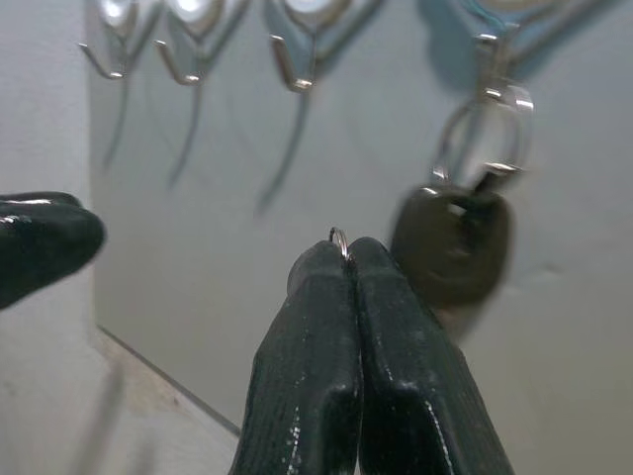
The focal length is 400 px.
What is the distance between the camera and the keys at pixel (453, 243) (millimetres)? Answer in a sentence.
The distance from the camera to the keys at pixel (453, 243) is 101 millimeters.

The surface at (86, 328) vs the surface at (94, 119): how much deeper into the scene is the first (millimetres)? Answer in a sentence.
With the surface at (94, 119) set to zero depth, the surface at (86, 328) sits at 48 millimeters.

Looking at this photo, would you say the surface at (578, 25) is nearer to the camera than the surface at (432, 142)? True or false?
True.

